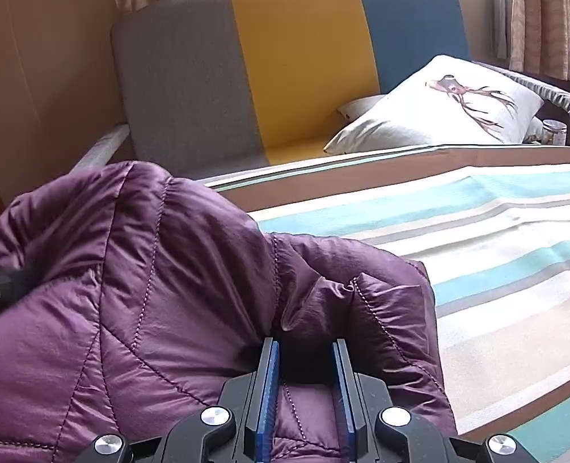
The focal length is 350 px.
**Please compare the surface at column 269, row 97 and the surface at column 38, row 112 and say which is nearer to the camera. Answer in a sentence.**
Looking at the surface at column 269, row 97 and the surface at column 38, row 112, the camera sits closer to the surface at column 269, row 97.

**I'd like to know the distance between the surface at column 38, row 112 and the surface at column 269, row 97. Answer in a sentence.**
Going straight from the surface at column 38, row 112 to the surface at column 269, row 97 covers 40.5 in.

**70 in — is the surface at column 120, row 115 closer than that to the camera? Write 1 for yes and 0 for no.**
1

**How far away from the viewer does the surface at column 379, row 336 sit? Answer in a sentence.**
The z-distance from the camera to the surface at column 379, row 336 is 4.5 in.

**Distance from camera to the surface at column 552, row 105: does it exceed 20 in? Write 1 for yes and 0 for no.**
1

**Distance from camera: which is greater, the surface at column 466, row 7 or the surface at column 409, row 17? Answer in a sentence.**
Between the surface at column 409, row 17 and the surface at column 466, row 7, the one that lies farther from the camera is the surface at column 466, row 7.

